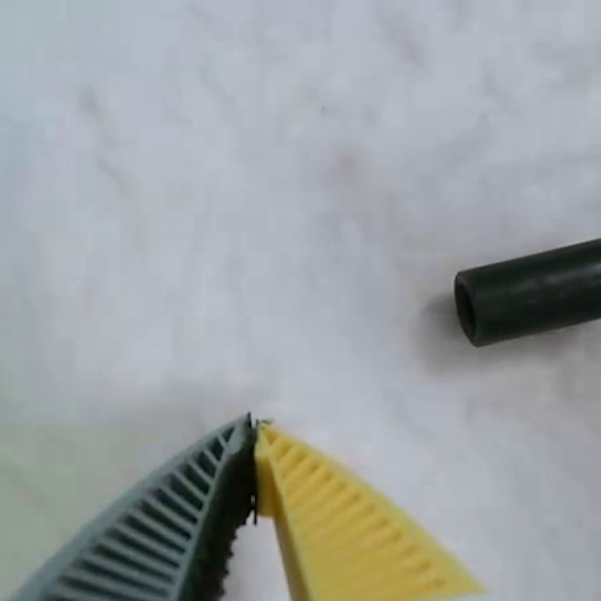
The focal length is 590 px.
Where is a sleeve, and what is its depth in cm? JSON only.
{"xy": [542, 292], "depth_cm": 13.1}
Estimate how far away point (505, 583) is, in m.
0.132
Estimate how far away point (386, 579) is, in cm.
8.2
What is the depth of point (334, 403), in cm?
14.3
